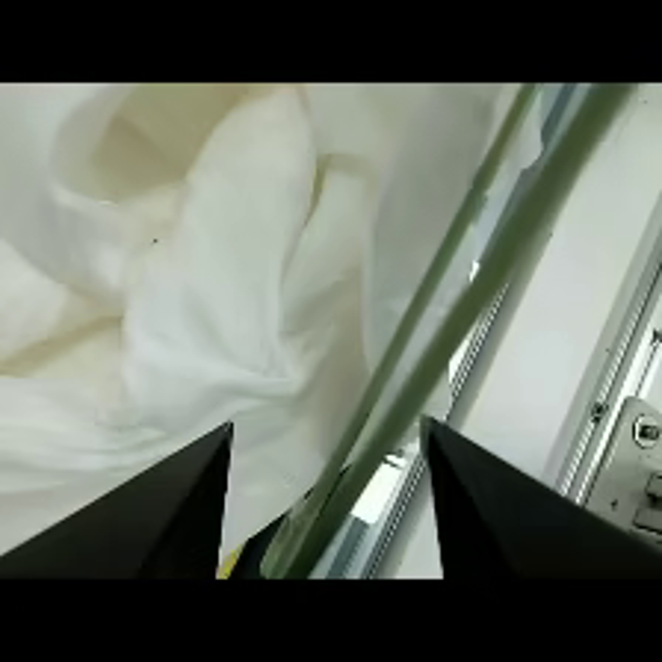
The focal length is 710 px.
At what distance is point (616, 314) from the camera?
42.1 centimetres

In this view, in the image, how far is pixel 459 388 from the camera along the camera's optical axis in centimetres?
37.7

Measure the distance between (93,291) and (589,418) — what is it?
29.0 cm

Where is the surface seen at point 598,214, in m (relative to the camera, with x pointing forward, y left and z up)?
(0.417, -0.170, 0.075)

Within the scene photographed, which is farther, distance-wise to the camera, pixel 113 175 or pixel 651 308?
pixel 651 308

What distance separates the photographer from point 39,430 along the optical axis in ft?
0.794

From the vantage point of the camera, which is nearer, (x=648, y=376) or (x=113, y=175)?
(x=113, y=175)

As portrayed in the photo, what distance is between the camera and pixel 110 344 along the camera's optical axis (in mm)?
255

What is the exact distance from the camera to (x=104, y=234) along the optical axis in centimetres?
24.5

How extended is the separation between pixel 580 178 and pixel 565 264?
52mm

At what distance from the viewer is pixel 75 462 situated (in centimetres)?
24.8

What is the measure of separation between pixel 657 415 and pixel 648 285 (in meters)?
0.081

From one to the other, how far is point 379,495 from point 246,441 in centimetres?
9.3

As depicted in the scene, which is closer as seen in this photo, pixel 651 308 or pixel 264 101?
pixel 264 101

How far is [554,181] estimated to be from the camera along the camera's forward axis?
0.403m

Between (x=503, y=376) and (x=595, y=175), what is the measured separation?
0.136 metres

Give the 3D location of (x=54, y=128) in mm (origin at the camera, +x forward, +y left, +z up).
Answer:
(230, 82, 69)

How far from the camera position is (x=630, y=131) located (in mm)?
426

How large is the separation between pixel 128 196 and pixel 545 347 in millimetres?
252

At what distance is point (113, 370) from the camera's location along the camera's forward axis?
25.1 cm

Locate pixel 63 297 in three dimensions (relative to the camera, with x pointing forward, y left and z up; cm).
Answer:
(25.0, 8.7, 1.6)
